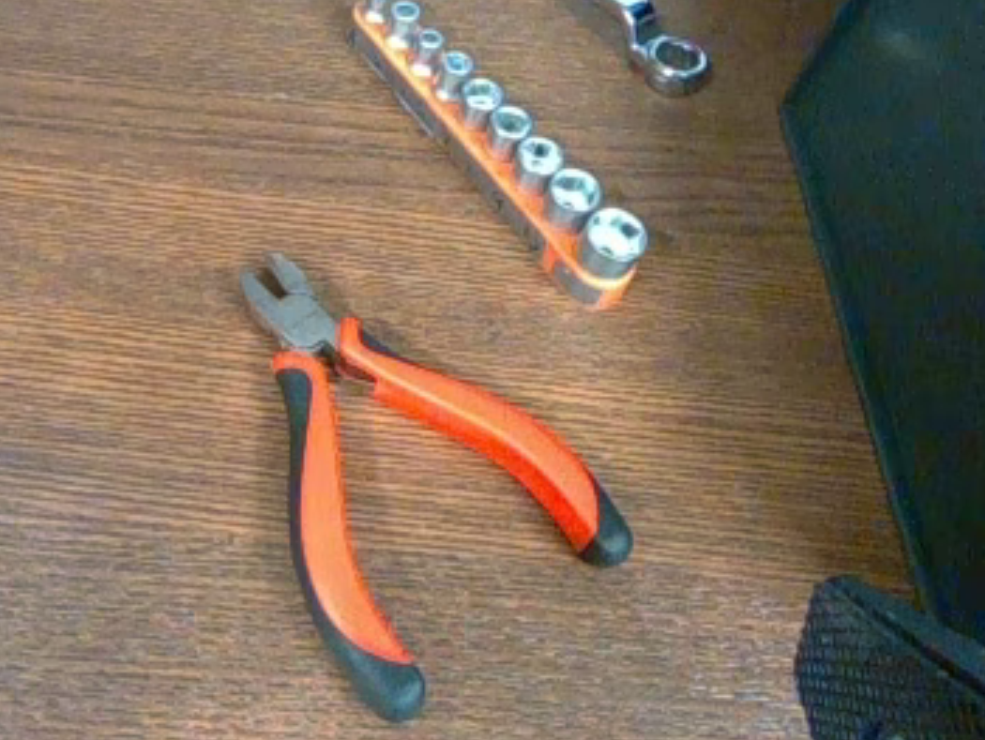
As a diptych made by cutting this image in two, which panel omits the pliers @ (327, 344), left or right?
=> Right.
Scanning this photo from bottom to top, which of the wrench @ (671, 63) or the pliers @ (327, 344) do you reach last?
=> The wrench.
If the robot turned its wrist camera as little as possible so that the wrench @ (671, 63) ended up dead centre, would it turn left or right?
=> Right.
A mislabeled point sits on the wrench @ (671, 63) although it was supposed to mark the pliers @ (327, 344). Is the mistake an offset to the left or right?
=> Right.
